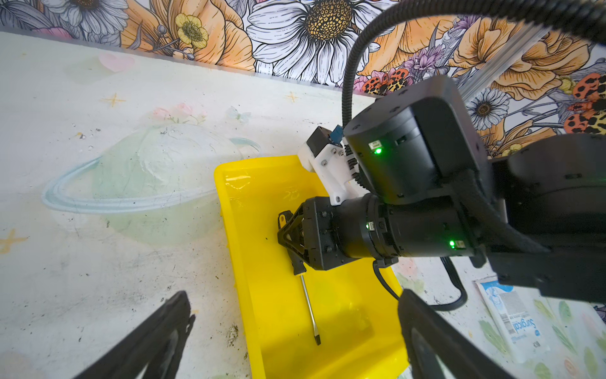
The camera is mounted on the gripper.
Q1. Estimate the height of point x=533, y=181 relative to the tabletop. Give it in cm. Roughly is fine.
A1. About 24 cm.

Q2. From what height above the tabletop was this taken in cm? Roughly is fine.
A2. About 29 cm.

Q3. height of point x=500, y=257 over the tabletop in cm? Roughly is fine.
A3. About 21 cm.

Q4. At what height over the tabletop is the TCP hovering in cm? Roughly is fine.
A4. About 19 cm.

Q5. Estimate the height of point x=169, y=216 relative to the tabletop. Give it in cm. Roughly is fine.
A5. About 0 cm.

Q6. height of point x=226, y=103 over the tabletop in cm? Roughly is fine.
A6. About 0 cm.

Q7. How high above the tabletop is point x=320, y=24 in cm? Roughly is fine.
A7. About 11 cm.

